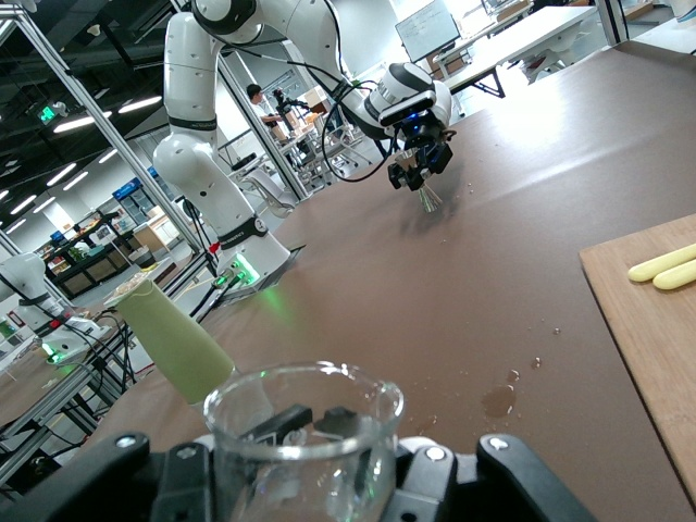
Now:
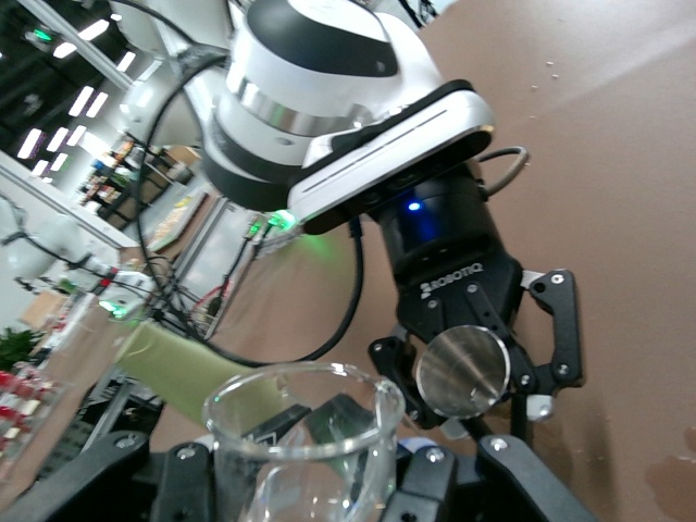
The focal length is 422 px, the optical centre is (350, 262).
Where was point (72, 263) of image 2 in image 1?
[28, 299]
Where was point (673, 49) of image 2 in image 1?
[536, 180]
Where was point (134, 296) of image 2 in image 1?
[80, 341]
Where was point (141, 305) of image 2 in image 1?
[85, 351]
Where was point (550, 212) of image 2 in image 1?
[452, 265]
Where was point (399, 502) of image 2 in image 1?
on the gripper
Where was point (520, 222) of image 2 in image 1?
[431, 272]
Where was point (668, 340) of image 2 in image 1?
[506, 325]
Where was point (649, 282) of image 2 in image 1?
[502, 297]
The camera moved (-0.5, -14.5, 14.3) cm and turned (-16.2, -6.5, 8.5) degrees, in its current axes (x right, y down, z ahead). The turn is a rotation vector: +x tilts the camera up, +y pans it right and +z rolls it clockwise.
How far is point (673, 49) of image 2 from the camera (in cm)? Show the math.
Same point in image 1: (536, 180)
Lens distortion: small
Without the rotation = (536, 180) rotated by (16.2, 6.5, -8.5) degrees = (596, -2)
Parallax in x = 596 - 673 = -77 px
Pixels from centre = 596 - 350 = 246 px
Depth = (focal length * move right - pixels from centre * move ahead) / parallax = (422 * (-0.5) - 246 * 14.3) / (-77) = (-211 - 3517.8) / (-77) = -3728.8 / (-77) = 48.4 cm
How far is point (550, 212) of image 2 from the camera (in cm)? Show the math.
Same point in image 1: (452, 265)
Lens distortion: small
Without the rotation = (452, 265) rotated by (16.2, 6.5, -8.5) degrees = (500, 120)
Parallax in y = 120 - 212 = -92 px
Pixels from centre = 120 - 262 = -142 px
Depth = (focal length * move down - pixels from centre * move ahead) / parallax = (422 * (-14.5) - (-142) * 14.3) / (-92) = (-6119 - (-2030.6)) / (-92) = -4088.4 / (-92) = 44.4 cm
